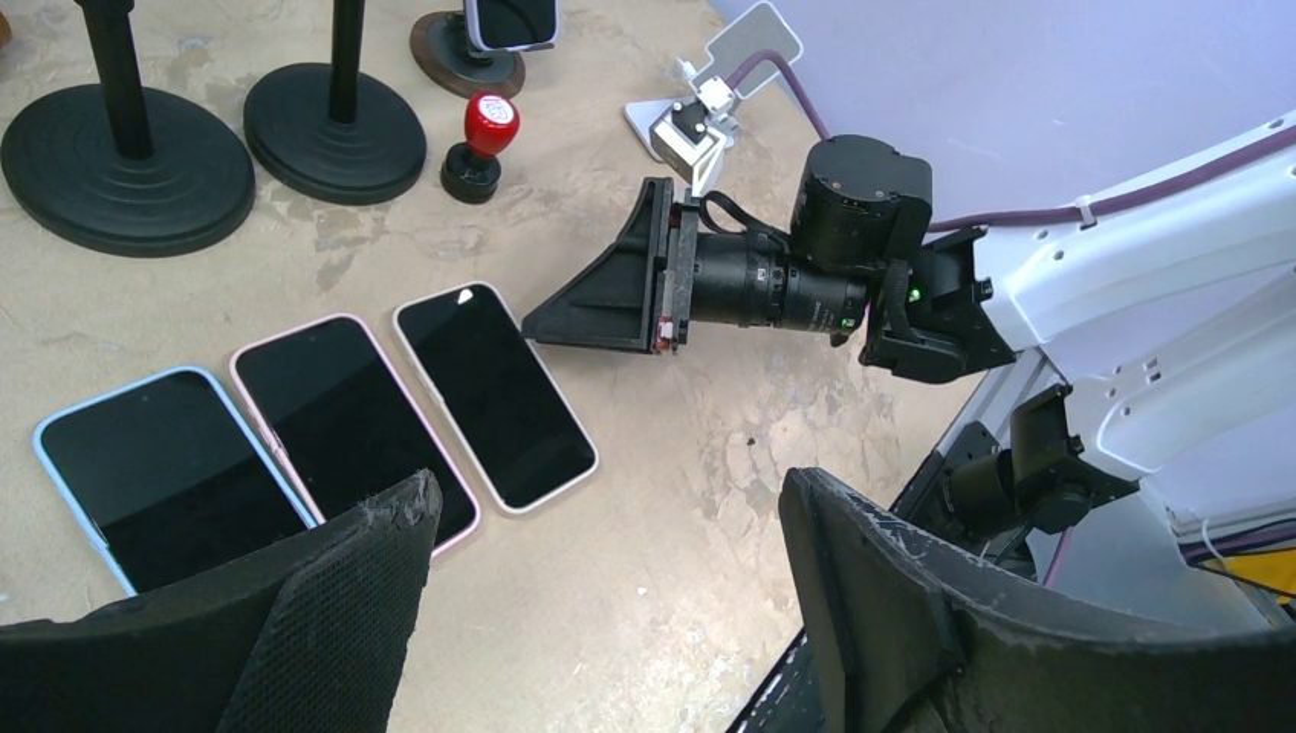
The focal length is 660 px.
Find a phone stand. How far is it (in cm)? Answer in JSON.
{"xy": [330, 125], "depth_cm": 42.7}
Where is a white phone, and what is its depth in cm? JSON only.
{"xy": [520, 34], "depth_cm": 49.0}
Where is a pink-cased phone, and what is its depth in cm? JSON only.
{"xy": [249, 403], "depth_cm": 33.9}
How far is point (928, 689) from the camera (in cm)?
8.3
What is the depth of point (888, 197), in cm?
32.8
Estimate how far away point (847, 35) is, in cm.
73.6
